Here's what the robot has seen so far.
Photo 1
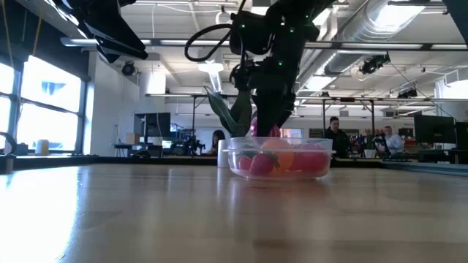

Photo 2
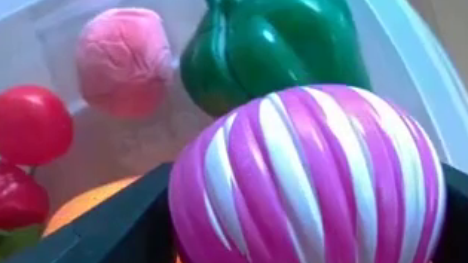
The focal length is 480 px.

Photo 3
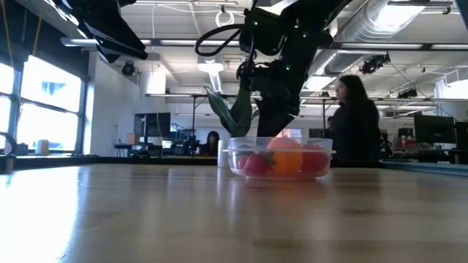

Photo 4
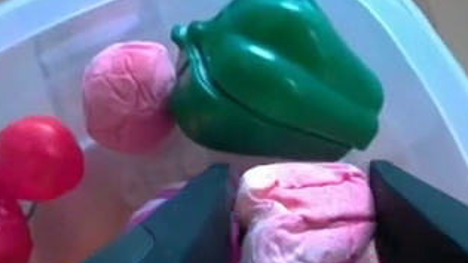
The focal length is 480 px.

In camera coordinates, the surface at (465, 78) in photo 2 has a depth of 165 mm.
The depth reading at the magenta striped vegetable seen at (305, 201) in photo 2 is 73 mm.
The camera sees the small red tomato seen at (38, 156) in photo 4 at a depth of 133 mm.
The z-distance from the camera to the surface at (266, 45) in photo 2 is 114 mm.
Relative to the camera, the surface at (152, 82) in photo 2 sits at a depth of 141 mm.
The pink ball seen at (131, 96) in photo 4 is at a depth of 129 mm.
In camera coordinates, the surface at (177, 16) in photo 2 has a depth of 152 mm.
